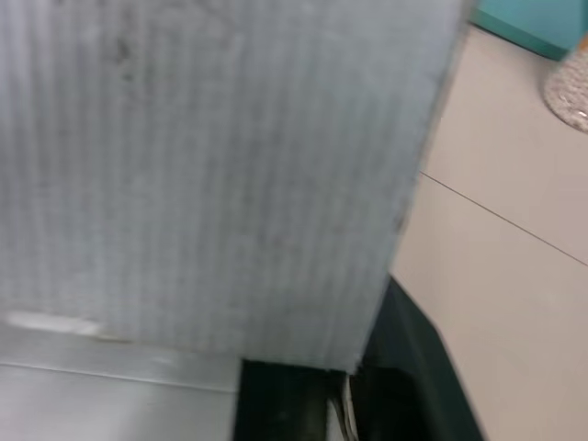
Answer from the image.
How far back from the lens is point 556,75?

Roughly 0.217 meters from the viewpoint.

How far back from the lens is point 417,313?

Roughly 0.067 meters from the viewpoint.

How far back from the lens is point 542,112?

Roughly 0.223 meters from the viewpoint.

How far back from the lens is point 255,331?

Roughly 0.056 meters from the viewpoint.

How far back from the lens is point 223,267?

Roughly 0.053 meters from the viewpoint.

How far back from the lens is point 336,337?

Roughly 0.057 meters from the viewpoint.

